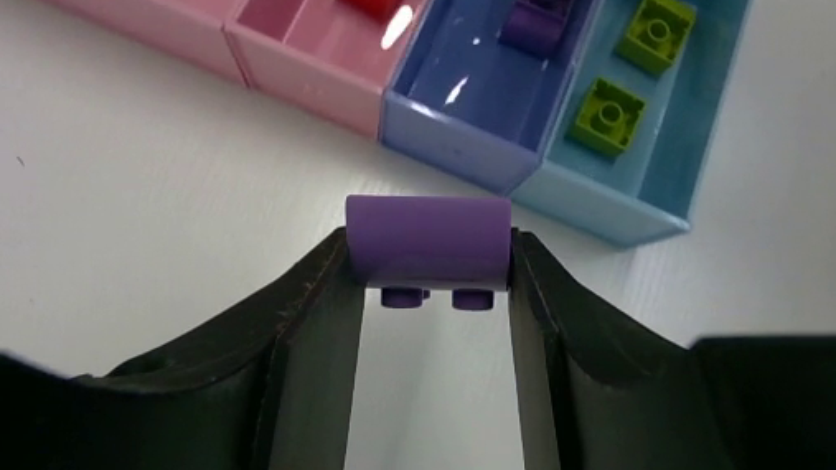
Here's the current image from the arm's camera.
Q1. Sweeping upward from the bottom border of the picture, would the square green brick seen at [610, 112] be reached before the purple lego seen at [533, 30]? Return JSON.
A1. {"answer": "yes"}

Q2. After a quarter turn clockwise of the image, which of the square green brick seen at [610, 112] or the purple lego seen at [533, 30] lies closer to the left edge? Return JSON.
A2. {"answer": "the square green brick"}

